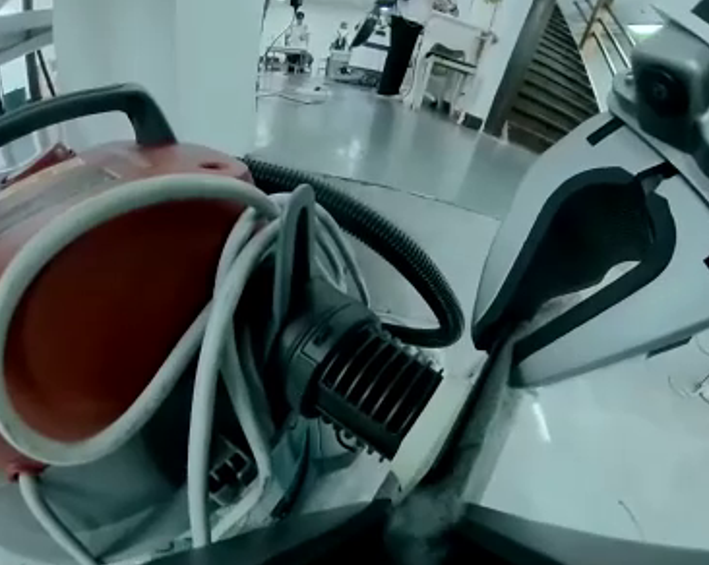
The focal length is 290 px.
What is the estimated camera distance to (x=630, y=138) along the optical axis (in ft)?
0.277

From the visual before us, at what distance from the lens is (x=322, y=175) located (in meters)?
0.548

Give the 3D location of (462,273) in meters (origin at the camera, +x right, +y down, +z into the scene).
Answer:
(0.226, -0.025, 0.607)

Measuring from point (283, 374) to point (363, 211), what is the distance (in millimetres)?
231

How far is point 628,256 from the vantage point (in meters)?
0.107

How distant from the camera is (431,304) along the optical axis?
363 millimetres

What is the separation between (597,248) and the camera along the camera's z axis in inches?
4.53

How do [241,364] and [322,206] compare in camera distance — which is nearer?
[241,364]

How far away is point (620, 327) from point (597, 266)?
0.199 ft

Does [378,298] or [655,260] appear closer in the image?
[655,260]

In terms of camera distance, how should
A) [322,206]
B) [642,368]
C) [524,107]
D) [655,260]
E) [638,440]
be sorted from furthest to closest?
1. [524,107]
2. [642,368]
3. [638,440]
4. [322,206]
5. [655,260]

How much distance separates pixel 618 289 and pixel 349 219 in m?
0.258

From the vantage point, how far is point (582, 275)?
4.84 inches

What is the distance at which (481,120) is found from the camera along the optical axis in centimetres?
203.3

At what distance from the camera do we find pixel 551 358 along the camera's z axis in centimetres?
8.9

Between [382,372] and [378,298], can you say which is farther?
[378,298]

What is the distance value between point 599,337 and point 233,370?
12.8 centimetres

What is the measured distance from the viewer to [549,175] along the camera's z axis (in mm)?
108

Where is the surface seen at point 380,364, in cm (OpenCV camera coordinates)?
(1.0, 3.1, 10.8)

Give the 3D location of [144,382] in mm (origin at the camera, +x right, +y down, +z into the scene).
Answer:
(-71, 29, 85)

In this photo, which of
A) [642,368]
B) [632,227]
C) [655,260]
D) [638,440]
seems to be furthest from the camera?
[642,368]

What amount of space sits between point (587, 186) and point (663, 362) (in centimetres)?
132.4

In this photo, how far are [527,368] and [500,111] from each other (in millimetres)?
2522
